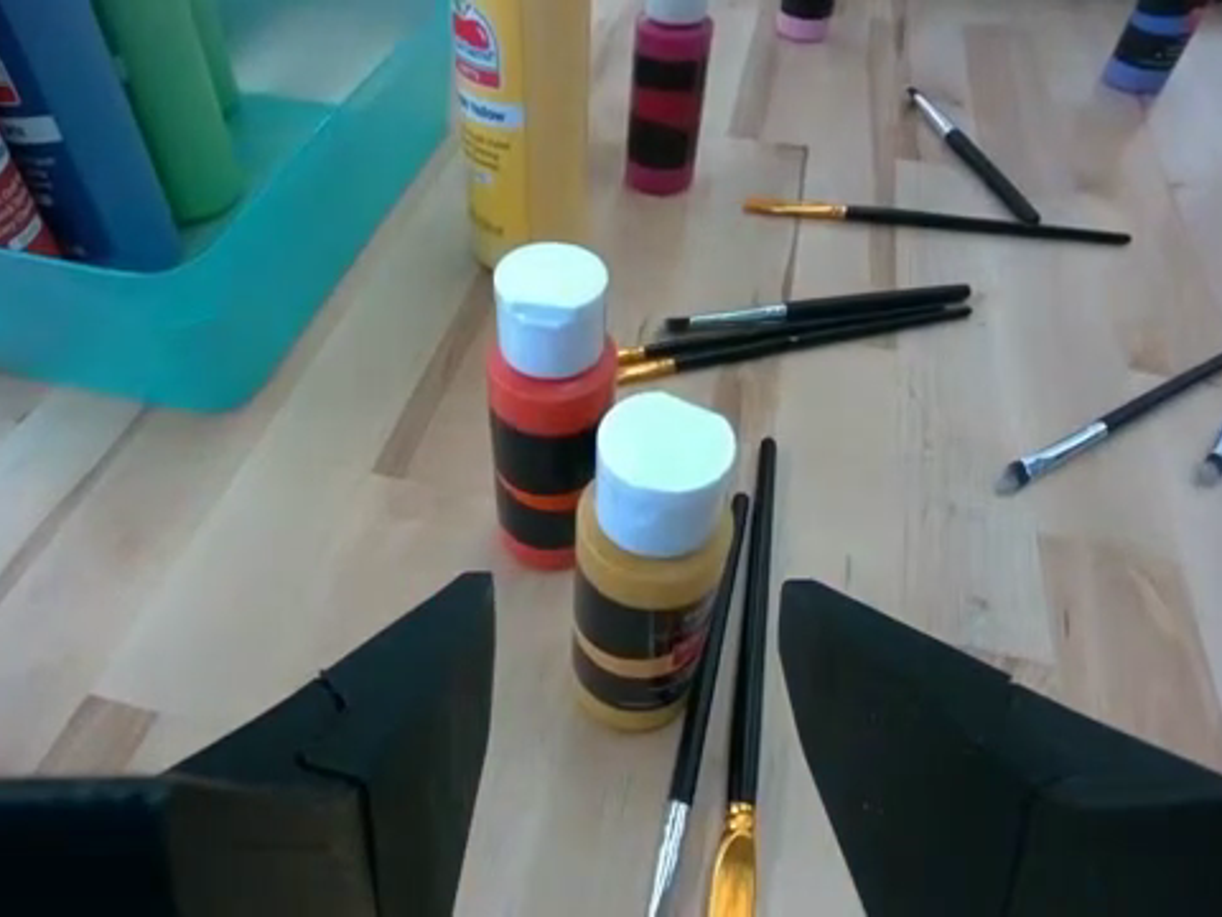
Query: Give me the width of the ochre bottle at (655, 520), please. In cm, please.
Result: 3cm
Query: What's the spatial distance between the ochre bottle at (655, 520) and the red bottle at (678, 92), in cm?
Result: 28cm
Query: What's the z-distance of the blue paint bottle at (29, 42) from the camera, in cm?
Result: 27cm
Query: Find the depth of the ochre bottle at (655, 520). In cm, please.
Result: 16cm
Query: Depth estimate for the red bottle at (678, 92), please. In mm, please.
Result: 370mm
